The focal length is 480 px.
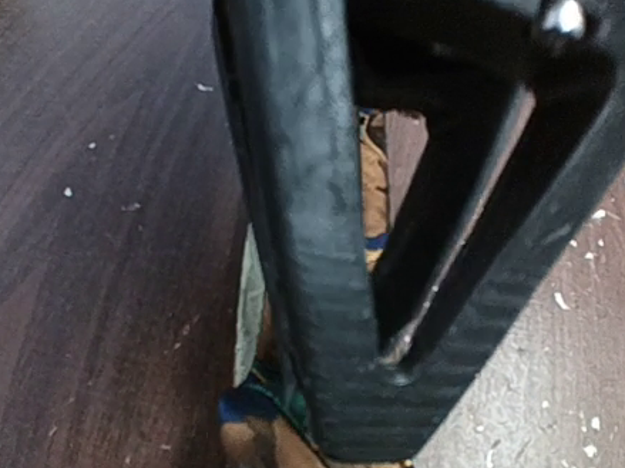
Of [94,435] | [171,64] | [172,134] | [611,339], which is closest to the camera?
[94,435]

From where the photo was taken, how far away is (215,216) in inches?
5.65

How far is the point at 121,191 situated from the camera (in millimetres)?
146

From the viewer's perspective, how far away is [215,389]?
11.4cm

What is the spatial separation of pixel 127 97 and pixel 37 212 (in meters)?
0.060

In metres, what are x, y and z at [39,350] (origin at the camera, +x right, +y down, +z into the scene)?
(-0.074, 0.032, 0.113)

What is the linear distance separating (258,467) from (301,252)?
0.148ft

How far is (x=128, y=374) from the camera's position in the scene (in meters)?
0.113

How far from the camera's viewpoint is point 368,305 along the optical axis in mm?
56

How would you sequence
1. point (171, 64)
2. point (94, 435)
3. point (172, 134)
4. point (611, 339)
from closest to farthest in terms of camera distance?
1. point (94, 435)
2. point (611, 339)
3. point (172, 134)
4. point (171, 64)

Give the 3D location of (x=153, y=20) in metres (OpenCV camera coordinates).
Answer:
(-0.077, -0.103, 0.207)

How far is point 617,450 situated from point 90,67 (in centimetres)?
23.9

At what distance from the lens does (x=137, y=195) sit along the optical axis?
0.146 metres

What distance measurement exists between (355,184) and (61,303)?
4.22 inches

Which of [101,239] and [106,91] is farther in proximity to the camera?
[106,91]

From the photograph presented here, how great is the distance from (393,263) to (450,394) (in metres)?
0.032

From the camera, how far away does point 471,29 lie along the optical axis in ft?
0.162

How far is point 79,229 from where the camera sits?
13.7cm

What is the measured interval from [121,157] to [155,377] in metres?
0.080

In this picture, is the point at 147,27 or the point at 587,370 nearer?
the point at 587,370

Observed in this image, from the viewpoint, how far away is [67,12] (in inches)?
8.32

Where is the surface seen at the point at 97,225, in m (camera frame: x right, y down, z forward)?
(-0.066, -0.003, 0.138)

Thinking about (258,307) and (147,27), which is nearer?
(258,307)
